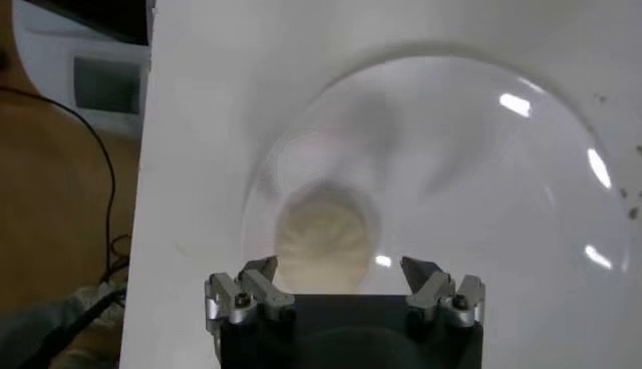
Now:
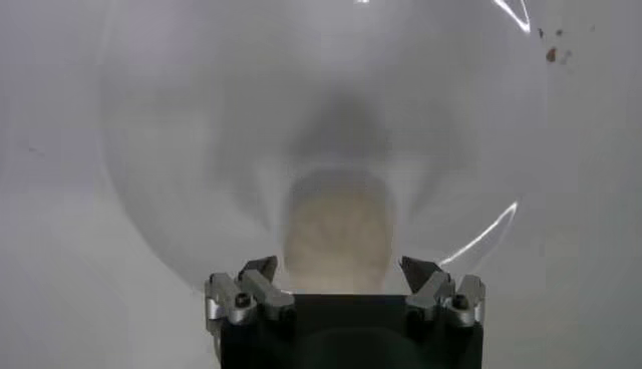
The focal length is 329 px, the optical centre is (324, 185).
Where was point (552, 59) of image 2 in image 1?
[634, 217]
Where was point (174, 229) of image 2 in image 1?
hidden
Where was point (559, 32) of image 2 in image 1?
out of view
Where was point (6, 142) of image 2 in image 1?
[165, 237]
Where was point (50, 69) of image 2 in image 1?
[206, 185]
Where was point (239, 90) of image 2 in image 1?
[350, 218]
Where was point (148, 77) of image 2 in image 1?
[282, 204]
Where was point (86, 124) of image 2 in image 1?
[225, 230]
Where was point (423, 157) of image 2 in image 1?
[502, 291]
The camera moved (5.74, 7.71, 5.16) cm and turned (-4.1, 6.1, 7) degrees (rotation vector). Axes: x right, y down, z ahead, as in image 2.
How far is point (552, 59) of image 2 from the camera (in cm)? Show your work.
In image 1: (634, 217)
Lens distortion: small
With the camera's turn undone = (634, 217) rotated by (4.1, -6.1, -7) degrees = (574, 159)
Parallax in y = 159 − 59 = 100 px
Pixels from centre = 159 − 185 = -26 px
Depth = (focal length × move down − pixels from centre × move ahead) / parallax = (329 × 7.71 − (-26) × 5.16) / 100 = (2536.59 − (-134.16)) / 100 = 2670.75 / 100 = 26.7 cm
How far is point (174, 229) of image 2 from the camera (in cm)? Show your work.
In image 1: hidden, so can't triangulate
Estimated depth ≈ 24.4 cm
